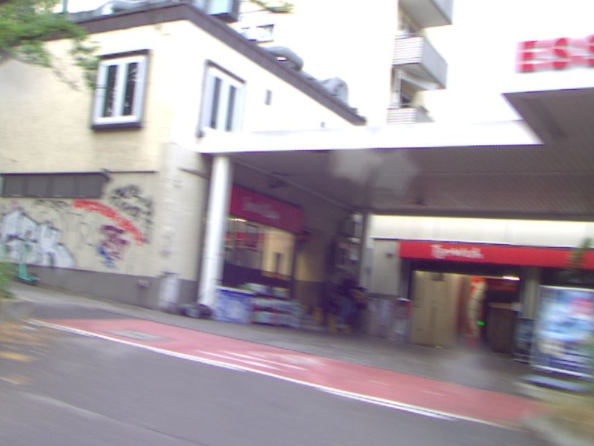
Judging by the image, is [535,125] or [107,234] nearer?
[535,125]

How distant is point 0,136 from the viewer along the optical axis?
21.6 metres

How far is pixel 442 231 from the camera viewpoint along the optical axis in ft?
91.1

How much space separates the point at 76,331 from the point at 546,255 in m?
18.6

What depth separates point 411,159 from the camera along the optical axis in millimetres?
18446

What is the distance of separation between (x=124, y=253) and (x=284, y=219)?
19.0ft

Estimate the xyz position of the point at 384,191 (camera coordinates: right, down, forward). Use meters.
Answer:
(2.71, -0.92, 23.50)

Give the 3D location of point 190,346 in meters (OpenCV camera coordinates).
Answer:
(-1.70, 1.89, 11.43)

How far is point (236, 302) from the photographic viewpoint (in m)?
19.4

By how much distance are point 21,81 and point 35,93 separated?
78 cm

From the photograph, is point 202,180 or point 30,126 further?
point 30,126

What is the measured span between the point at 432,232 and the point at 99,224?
1355 centimetres

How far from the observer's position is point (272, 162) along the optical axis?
2065 cm

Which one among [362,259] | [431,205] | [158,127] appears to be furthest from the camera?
[362,259]

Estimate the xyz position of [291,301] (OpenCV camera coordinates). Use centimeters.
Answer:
(-18, 243, 2347)

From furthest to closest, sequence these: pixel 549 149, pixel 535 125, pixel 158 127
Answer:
pixel 158 127 > pixel 549 149 > pixel 535 125

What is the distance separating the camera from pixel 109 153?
63.1 feet

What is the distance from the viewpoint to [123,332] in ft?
39.3

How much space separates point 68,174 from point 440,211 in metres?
12.6

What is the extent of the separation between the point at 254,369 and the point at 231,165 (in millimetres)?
9982

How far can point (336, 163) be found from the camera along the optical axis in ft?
65.4

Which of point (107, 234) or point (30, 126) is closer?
point (107, 234)

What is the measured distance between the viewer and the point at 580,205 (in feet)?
73.2
